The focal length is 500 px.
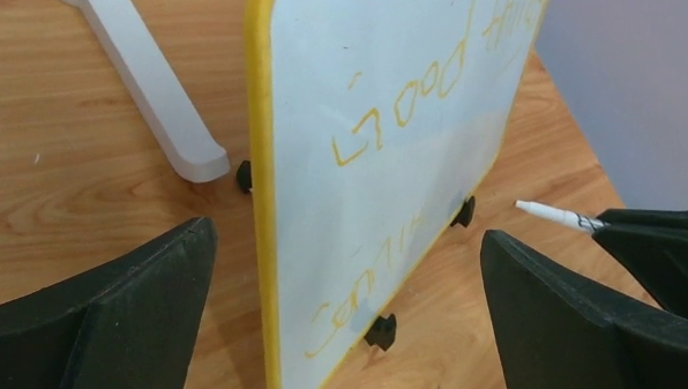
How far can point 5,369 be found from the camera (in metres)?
0.061

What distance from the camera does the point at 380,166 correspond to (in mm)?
245

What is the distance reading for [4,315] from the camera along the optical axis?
7.7cm

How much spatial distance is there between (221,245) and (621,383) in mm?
301

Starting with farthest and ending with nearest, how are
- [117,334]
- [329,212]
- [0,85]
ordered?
[0,85] → [329,212] → [117,334]

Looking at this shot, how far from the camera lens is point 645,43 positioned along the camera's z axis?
69.4 cm

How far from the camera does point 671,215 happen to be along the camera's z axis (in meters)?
0.284

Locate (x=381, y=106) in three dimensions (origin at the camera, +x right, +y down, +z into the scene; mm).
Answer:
(16, -38, 216)

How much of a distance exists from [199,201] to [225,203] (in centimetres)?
1.9

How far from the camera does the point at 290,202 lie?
184 millimetres

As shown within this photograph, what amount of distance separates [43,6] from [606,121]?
746 millimetres

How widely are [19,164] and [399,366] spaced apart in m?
0.296

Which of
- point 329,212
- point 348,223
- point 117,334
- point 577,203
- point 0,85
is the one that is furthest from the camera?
point 577,203

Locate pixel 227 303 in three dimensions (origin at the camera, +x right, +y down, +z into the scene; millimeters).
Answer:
(-77, 72, 333)

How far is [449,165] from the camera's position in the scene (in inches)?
14.22

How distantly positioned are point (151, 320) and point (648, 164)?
0.800 metres

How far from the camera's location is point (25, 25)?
1.077ft

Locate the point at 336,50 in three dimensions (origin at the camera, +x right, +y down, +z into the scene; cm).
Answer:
(-0.3, -4.9, 16.6)

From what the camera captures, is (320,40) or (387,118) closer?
(320,40)

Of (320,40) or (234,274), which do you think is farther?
(234,274)

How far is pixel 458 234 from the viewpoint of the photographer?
484 millimetres

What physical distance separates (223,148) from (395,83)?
0.195 meters

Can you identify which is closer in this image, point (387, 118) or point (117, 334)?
point (117, 334)
